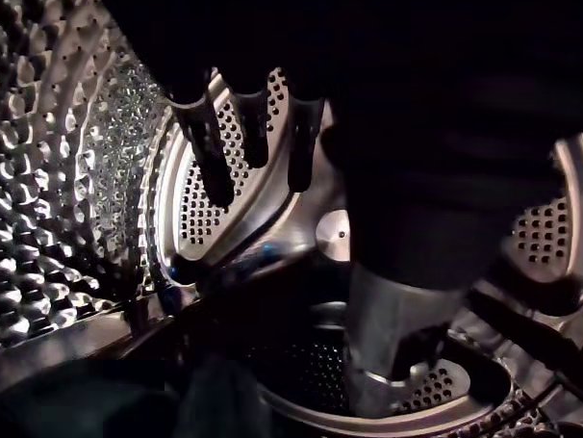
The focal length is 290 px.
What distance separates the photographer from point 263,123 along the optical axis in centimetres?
13.5

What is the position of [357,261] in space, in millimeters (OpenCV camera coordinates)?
(16, 10, 70)

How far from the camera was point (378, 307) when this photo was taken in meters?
0.072

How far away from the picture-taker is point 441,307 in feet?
0.216

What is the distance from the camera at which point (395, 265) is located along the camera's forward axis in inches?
2.45

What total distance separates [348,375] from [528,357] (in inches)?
3.47

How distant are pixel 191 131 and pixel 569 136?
127 millimetres

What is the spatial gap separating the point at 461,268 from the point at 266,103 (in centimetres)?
10.1

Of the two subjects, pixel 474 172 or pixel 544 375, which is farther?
pixel 544 375

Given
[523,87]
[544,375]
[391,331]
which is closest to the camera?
[523,87]

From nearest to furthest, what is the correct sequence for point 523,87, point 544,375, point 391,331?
point 523,87, point 391,331, point 544,375

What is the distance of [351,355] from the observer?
0.296 ft

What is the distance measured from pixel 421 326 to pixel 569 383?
119 mm

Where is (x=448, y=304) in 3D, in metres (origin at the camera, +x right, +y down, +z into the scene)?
(0.035, 0.019, 0.064)

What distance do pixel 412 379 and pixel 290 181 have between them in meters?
0.124

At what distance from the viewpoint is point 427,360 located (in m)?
0.084

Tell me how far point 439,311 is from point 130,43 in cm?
9.3

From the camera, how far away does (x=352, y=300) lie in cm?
7.8

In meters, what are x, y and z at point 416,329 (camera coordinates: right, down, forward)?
(0.032, 0.029, 0.074)

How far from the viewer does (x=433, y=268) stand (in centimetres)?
5.9

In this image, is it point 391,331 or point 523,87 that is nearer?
point 523,87

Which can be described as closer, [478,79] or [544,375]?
[478,79]

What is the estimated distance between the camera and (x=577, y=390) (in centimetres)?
14.2
